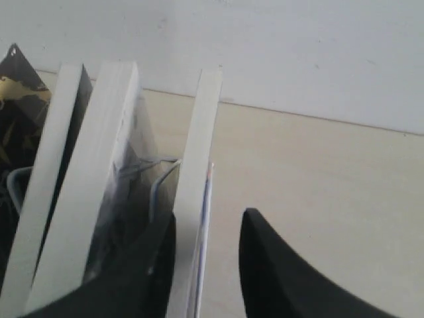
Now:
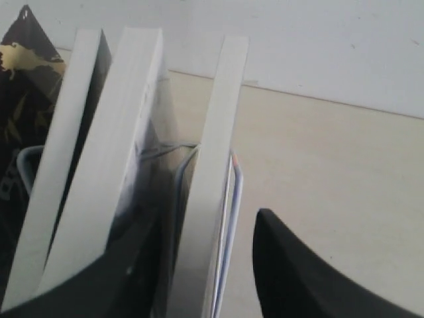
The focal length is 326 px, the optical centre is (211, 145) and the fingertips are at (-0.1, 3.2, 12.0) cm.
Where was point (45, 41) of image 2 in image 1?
[31, 73]
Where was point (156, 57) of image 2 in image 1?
[130, 87]
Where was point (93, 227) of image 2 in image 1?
[76, 239]
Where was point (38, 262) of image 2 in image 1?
[28, 272]
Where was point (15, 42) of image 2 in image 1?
[4, 76]
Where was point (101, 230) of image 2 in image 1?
[83, 242]
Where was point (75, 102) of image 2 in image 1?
[60, 128]
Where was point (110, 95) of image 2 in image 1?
[91, 122]
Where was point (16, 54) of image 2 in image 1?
[5, 87]
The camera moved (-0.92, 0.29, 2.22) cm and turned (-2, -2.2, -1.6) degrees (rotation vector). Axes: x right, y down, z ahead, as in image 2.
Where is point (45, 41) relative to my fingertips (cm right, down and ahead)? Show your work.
Same point in image 1: (31, 73)
Lens distortion: small
Without the rotation = (31, 73) rotated by (2, 2.2, 1.6) degrees = (48, 58)
Shift in y = 58 - 41 = 17 px
Pixels from centre = 58 - 145 = -87 px
Depth = (focal length · move down - pixels from centre · move ahead) / shift = (326 · 0.29 - (-87) · 2.22) / 17 = (94.54 - (-193.14)) / 17 = 287.68 / 17 = 16.9 cm
Right of the camera = (x - centre x) · depth / focal length = (45 - 211) · 16.9 / 326 = -8.6 cm
Down from the camera = (y - centre y) · depth / focal length = (41 - 145) · 16.9 / 326 = -5.4 cm
From the fingertips = (right, down, depth) - fingertips = (-8.6, -5.4, 16.9) - (-0.1, 3.2, 12.0) = (-8.5, -8.6, 4.9) cm
Would closing now pinch that exact spot? no
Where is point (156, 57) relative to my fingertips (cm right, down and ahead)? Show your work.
Same point in image 1: (130, 87)
Lens distortion: small
Without the rotation = (130, 87) rotated by (2, 2.2, 1.6) degrees = (144, 74)
Shift in y = 74 - 57 = 17 px
Pixels from centre = 74 - 145 = -71 px
Depth = (focal length · move down - pixels from centre · move ahead) / shift = (326 · 0.29 - (-71) · 2.22) / 17 = (94.54 - (-157.62)) / 17 = 252.16 / 17 = 14.8 cm
Right of the camera = (x - centre x) · depth / focal length = (156 - 211) · 14.8 / 326 = -2.5 cm
Down from the camera = (y - centre y) · depth / focal length = (57 - 145) · 14.8 / 326 = -4.0 cm
From the fingertips = (right, down, depth) - fingertips = (-2.5, -4.0, 14.8) - (-0.1, 3.2, 12.0) = (-2.4, -7.2, 2.8) cm
Would closing now pinch that exact spot? no
